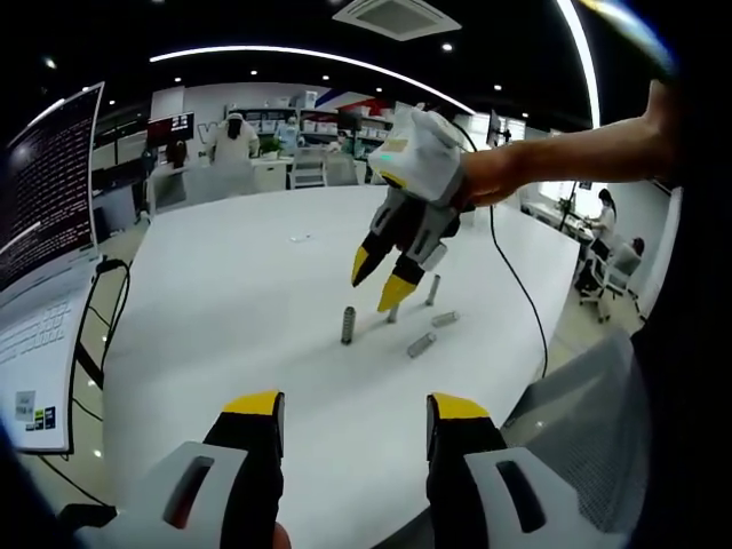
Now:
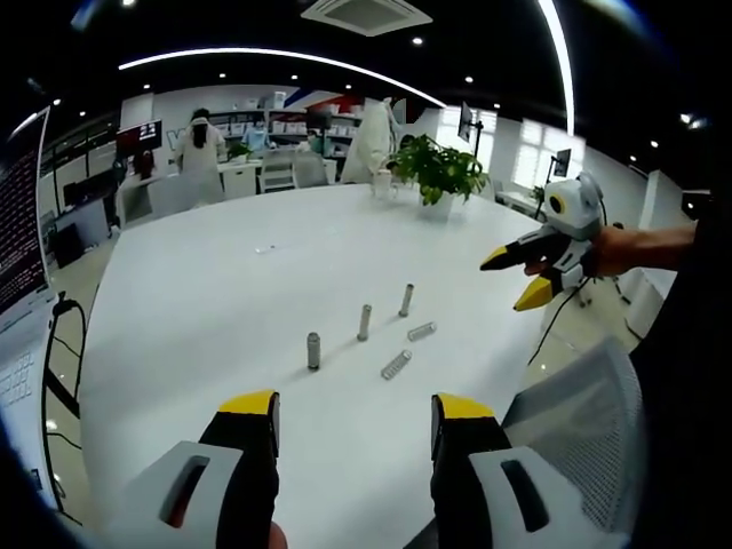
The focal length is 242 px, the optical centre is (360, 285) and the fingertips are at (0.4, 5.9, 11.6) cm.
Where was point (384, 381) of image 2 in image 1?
[410, 359]
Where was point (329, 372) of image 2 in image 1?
[360, 347]
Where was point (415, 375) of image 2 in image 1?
[438, 356]
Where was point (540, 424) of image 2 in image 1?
[547, 415]
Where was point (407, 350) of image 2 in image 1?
[432, 333]
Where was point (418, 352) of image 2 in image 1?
[441, 337]
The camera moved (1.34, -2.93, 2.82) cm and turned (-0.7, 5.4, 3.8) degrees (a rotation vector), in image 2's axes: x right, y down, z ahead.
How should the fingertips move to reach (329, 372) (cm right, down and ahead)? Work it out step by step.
Same point in image 1: (360, 347)
Lens distortion: too large to triangulate
Estimated depth ≈ 29.1 cm
Right of the camera ≈ -3.8 cm
Down from the camera ≈ 10.9 cm
From the fingertips = (right, down, depth) - fingertips = (-3.8, 10.9, 29.1) - (0.4, 5.9, 11.6) = (-4.2, 5.0, 17.5) cm
Would closing now pinch that exact spot? no
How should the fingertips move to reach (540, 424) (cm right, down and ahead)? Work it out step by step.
Same point in image 1: (547, 415)
Lens distortion: too large to triangulate
Estimated depth ≈ 20.4 cm
Right of the camera ≈ 22.9 cm
Down from the camera ≈ 17.6 cm
From the fingertips = (right, down, depth) - fingertips = (22.9, 17.6, 20.4) - (0.4, 5.9, 11.6) = (22.5, 11.7, 8.8) cm
Would closing now pinch that exact spot? no
